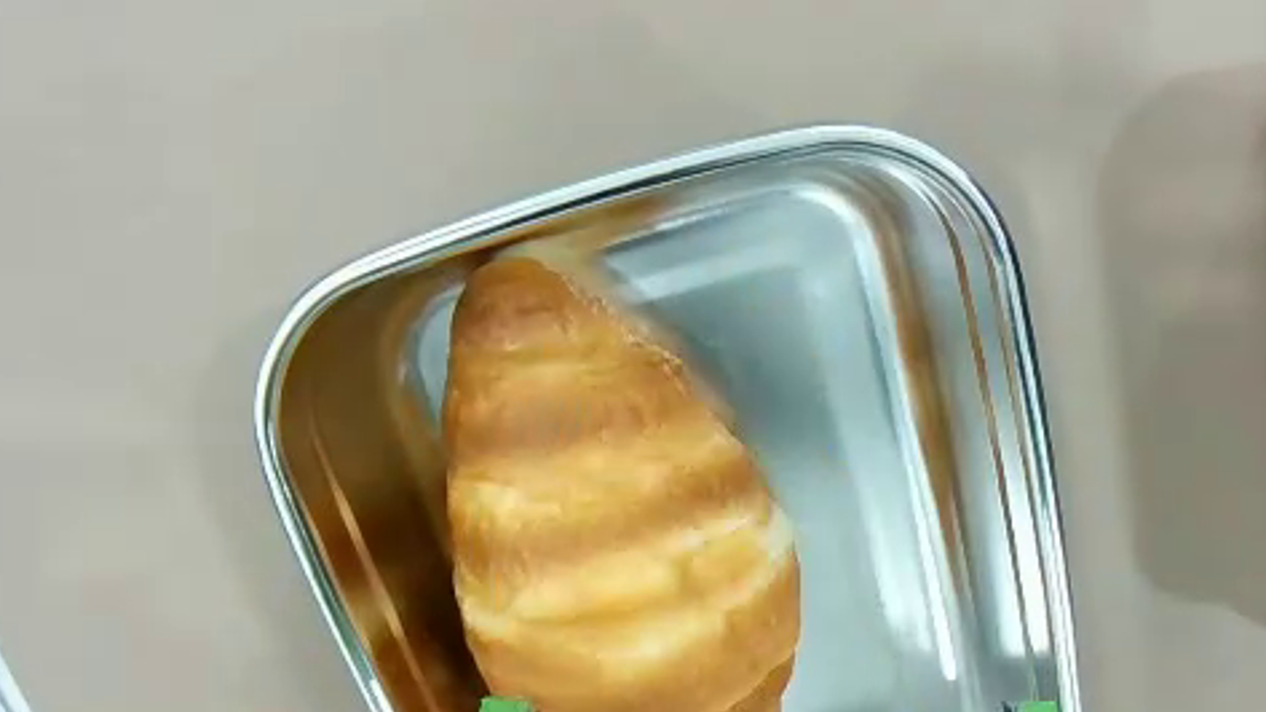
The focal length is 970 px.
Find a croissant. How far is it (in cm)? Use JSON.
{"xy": [614, 555], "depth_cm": 17.3}
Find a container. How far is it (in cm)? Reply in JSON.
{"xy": [863, 475], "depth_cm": 21.7}
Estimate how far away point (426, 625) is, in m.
0.183
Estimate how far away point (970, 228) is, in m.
0.149
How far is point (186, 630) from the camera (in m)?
0.213
